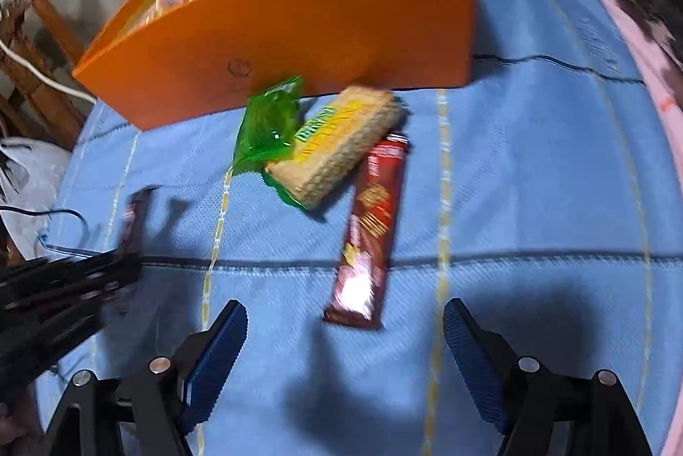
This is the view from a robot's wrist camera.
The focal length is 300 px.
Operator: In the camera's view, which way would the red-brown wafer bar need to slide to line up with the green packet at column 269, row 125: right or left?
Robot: Left.
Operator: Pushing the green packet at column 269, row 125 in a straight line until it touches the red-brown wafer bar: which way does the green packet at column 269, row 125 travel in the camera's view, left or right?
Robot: Right.
